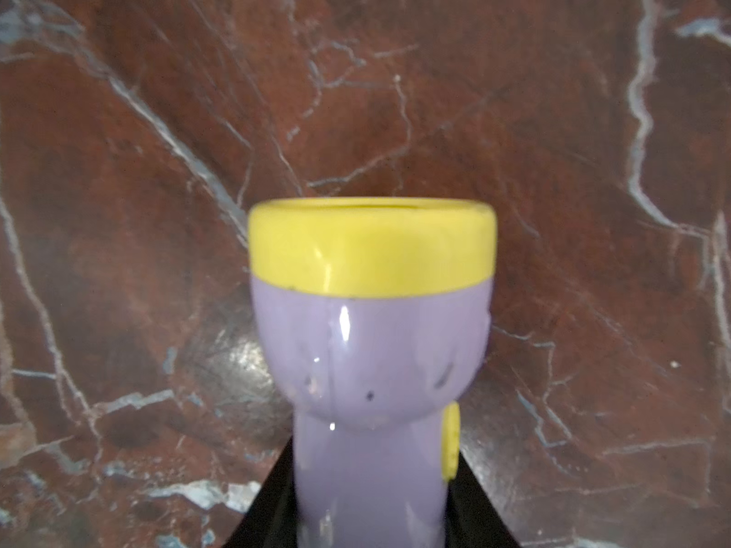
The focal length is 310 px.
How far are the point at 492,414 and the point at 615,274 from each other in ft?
0.174

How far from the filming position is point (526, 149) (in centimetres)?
8.0

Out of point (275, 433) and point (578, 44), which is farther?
point (275, 433)

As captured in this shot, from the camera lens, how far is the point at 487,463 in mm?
99

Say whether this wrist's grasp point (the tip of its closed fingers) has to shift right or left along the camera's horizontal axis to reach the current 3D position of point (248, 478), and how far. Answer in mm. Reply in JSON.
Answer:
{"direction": "left", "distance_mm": 40}

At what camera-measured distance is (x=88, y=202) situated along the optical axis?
84 millimetres

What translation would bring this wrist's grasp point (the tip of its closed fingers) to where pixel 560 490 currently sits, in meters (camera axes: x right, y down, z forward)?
(0.063, 0.018, 0.006)

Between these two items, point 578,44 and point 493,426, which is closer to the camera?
point 578,44

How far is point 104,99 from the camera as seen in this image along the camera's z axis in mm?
79

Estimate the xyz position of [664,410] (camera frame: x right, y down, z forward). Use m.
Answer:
(0.095, 0.041, 0.095)

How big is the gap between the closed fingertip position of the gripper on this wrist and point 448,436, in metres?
0.043

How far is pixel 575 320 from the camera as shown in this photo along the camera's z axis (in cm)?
8.9

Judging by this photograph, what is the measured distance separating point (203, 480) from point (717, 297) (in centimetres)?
16.7

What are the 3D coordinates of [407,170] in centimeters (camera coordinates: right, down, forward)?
(1.1, -2.6, 8.2)

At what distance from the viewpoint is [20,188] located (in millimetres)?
84

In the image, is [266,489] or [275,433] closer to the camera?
[266,489]

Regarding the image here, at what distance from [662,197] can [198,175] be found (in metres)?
0.126

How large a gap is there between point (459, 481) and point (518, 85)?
92 mm

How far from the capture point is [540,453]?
0.323ft

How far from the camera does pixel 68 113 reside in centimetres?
8.0

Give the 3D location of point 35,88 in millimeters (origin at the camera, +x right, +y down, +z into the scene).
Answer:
(-83, -44, 79)

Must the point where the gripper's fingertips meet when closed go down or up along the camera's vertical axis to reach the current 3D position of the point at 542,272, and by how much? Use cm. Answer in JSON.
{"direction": "up", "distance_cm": 5.0}

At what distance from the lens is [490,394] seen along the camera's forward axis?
9.4cm

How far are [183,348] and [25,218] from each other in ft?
0.172
